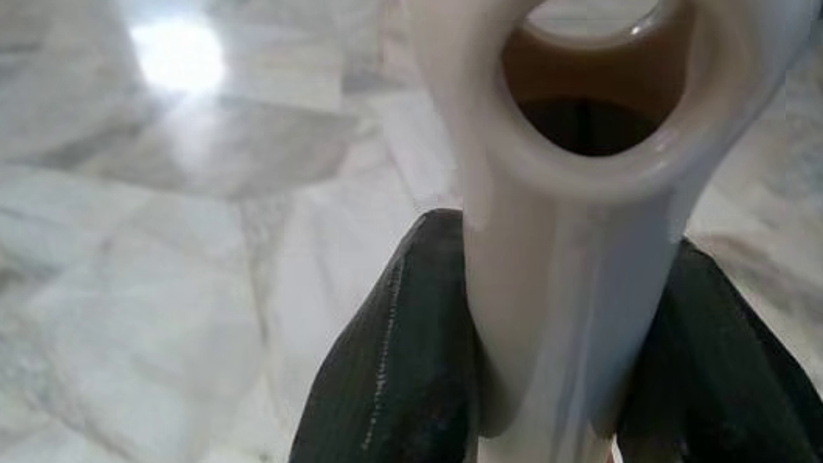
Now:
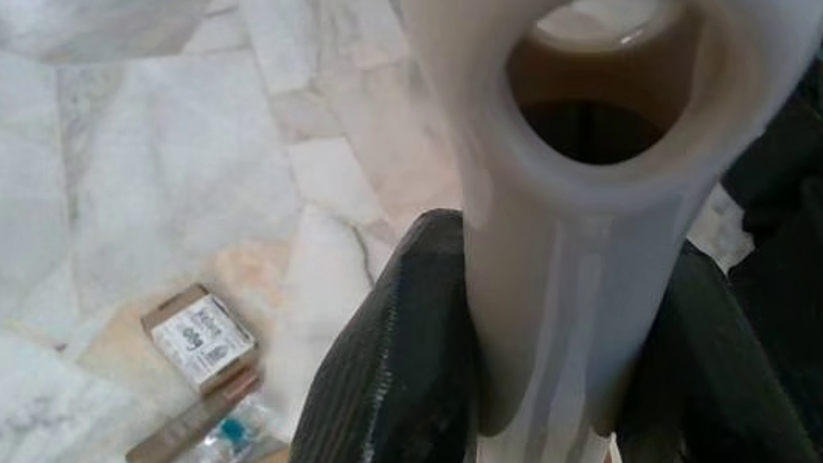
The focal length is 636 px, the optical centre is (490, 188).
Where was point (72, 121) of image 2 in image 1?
[255, 250]
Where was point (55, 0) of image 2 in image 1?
[234, 148]
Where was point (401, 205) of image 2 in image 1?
hidden
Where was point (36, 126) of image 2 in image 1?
[228, 258]
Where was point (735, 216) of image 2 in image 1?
out of view
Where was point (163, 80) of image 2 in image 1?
[325, 202]
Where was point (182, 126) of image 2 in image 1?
[345, 242]
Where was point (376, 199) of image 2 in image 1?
hidden
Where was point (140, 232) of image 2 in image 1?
[320, 343]
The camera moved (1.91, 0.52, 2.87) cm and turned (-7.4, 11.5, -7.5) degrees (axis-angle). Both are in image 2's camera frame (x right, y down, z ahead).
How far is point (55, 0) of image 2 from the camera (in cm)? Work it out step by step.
Match in image 1: (234, 148)
Lens distortion: small
With the camera's turn undone = (234, 148) rotated by (7.4, -11.5, 7.5) degrees = (77, 8)
Shift in x = 77 - 55 = 22 px
Pixels from centre = 77 - 490 = -413 px
Depth = (focal length × move right - pixels from centre × move ahead) / shift = (636 × 1.91 - (-413) × 2.87) / 22 = (1214.76 - (-1185.31)) / 22 = 2400.07 / 22 = 109.1 cm
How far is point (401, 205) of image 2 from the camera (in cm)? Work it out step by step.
Match in image 1: hidden, so can't triangulate
Depth by eye ≈ 101.1 cm
